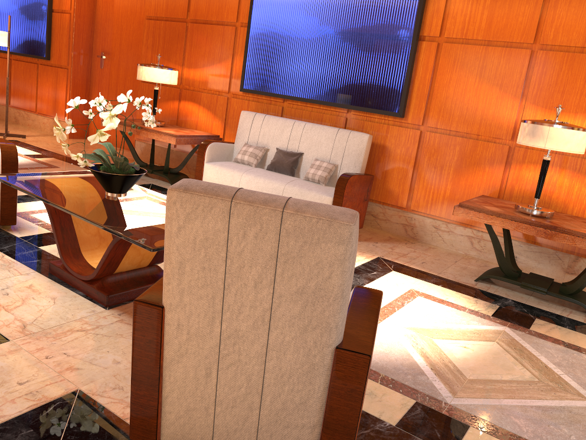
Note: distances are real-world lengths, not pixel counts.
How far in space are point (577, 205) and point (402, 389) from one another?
2.70m

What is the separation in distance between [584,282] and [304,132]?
2.81 m

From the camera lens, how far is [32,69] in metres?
8.25

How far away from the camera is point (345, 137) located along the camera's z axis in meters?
5.01

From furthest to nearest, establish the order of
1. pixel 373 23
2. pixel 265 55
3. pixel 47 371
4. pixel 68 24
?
pixel 68 24
pixel 265 55
pixel 373 23
pixel 47 371

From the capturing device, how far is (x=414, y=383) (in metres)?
2.49

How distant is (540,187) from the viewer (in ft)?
12.5

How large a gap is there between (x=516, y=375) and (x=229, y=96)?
14.7 ft

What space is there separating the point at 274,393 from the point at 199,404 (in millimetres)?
264

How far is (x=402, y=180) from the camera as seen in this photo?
503 cm

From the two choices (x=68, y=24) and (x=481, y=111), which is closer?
(x=481, y=111)

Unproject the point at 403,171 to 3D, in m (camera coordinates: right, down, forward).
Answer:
(1.06, -0.47, 5.02)

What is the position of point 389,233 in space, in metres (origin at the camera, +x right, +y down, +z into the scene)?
(0.95, 0.13, 5.18)

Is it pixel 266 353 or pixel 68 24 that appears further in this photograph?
pixel 68 24

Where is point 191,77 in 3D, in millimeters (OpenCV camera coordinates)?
(-1252, -1762, 6382)

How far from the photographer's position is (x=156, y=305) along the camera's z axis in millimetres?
1589

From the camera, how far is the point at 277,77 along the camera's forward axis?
221 inches

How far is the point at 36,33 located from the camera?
26.2 ft

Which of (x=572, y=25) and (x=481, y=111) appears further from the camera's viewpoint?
(x=481, y=111)

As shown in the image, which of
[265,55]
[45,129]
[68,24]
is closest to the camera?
[265,55]

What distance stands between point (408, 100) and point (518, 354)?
2.70 meters

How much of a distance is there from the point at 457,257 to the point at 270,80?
8.91ft

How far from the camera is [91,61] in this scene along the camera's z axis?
7977mm
